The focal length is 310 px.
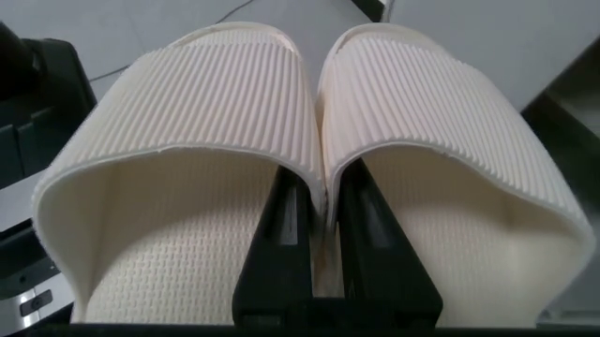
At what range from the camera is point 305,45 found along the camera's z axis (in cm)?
87.0

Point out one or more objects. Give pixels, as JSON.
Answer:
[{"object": "white slippers", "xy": [234, 111]}]

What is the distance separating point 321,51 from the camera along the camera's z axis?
2.773 ft
